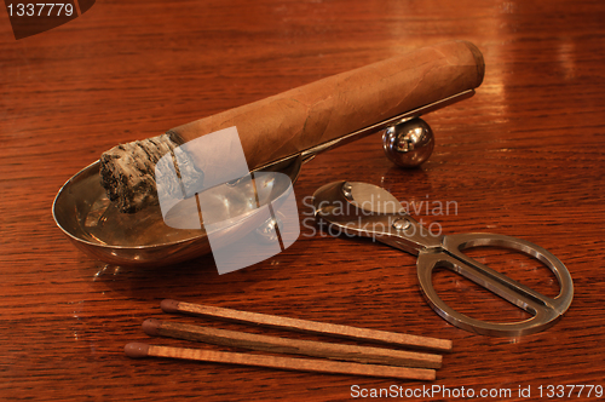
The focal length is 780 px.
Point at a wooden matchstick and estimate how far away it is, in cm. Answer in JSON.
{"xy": [280, 362], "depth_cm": 22.2}
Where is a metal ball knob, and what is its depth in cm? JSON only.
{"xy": [408, 143], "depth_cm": 29.0}
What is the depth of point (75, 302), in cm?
24.9
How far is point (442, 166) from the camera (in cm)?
30.1
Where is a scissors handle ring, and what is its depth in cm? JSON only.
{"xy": [495, 283], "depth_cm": 23.9}
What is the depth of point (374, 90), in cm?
27.1
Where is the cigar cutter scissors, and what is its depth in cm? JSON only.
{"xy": [444, 254], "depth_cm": 25.0}
